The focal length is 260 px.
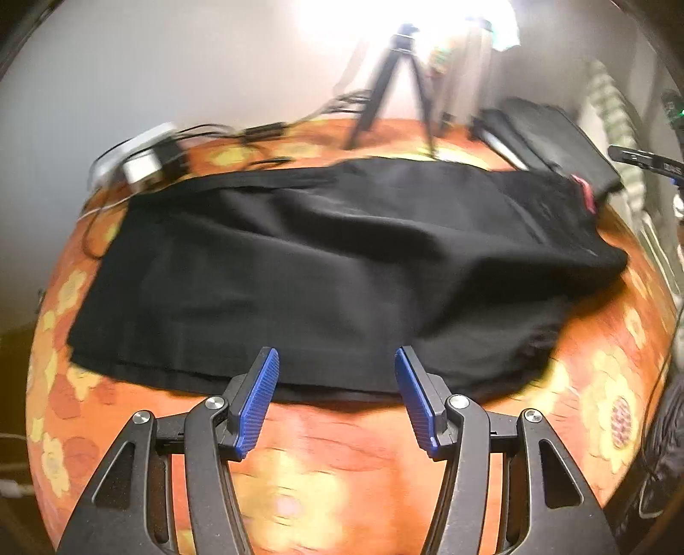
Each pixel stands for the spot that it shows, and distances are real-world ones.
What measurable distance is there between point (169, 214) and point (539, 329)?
0.359 m

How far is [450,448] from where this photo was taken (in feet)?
0.202

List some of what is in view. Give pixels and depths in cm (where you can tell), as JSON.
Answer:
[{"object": "orange flowered cloth", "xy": [342, 470], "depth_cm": 12.1}, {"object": "black pants", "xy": [334, 265], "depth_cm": 20.1}, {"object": "pink label", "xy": [586, 194]}]

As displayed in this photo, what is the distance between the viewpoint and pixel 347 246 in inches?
8.28

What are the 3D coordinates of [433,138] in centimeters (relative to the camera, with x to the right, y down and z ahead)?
(13.2, -20.0, 31.1)

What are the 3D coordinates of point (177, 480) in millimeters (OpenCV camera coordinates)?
(-101, 125, 106)

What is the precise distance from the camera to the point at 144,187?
0.893 feet

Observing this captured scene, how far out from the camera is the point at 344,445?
0.132 meters

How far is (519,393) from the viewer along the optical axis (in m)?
0.145

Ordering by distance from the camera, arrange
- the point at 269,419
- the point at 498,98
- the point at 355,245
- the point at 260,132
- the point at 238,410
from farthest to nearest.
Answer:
the point at 498,98 → the point at 260,132 → the point at 355,245 → the point at 269,419 → the point at 238,410

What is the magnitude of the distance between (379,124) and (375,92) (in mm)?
152

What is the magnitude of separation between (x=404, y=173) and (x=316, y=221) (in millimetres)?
126

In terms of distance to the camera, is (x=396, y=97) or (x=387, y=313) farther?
(x=396, y=97)

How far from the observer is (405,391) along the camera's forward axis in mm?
99

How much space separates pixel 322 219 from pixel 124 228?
0.246m

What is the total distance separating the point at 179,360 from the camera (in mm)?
151

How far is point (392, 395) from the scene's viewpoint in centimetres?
14.5

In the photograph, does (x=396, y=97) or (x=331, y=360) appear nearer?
(x=331, y=360)
